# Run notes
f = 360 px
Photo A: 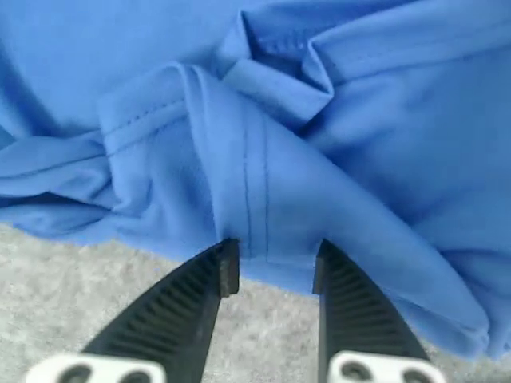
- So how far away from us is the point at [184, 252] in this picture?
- Approximately 13.2 cm
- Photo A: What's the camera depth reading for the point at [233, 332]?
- Approximately 16.6 cm
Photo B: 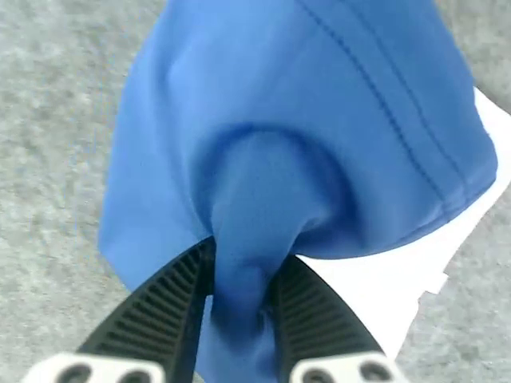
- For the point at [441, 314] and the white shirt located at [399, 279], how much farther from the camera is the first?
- Approximately 3.7 cm
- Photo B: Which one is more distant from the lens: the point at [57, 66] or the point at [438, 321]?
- The point at [438, 321]
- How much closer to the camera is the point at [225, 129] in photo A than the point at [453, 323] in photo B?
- 14.3 cm
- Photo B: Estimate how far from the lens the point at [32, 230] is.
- Approximately 21.8 cm
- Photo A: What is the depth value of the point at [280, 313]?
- Approximately 16.2 cm
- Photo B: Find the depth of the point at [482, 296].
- Approximately 24.8 cm
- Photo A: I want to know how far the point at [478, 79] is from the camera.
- Approximately 11.8 cm
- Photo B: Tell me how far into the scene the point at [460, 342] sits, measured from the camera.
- Approximately 25.6 cm
